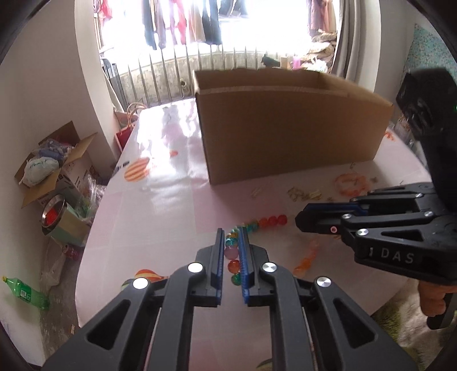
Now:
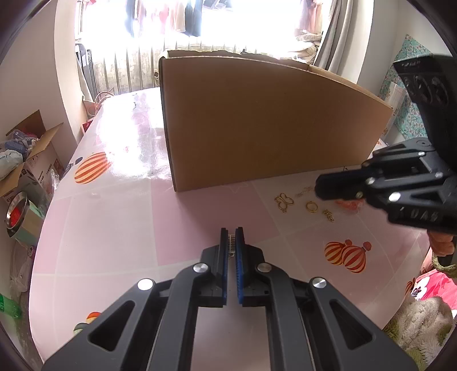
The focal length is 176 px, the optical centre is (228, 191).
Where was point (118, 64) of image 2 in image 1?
[144, 75]
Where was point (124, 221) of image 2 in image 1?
[171, 207]
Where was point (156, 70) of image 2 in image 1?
[182, 80]
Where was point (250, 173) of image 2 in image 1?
[268, 170]
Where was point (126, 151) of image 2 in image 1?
[168, 156]
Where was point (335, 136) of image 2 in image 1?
[337, 137]
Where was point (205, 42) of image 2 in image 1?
[226, 49]
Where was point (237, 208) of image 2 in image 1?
[257, 197]
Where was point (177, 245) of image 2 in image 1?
[212, 223]
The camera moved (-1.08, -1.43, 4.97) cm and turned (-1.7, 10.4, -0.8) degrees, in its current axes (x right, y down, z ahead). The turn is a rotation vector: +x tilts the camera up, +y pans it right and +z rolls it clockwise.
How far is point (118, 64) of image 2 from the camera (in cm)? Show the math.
In image 1: (144, 75)
Lens distortion: too large to triangulate
Depth ≈ 149.0 cm
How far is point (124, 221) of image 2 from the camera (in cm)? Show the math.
In image 1: (171, 207)
Lens distortion: too large to triangulate
Depth ≈ 13.3 cm
